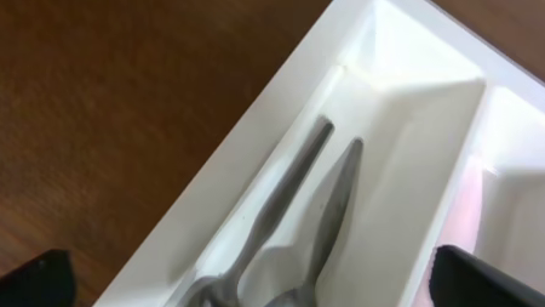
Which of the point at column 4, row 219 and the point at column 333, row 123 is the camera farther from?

point at column 333, row 123

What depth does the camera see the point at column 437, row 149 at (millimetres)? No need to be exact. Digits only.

202

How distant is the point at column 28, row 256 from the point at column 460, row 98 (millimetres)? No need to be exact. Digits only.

224

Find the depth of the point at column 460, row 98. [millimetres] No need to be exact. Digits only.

215

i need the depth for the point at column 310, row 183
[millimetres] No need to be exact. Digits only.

212

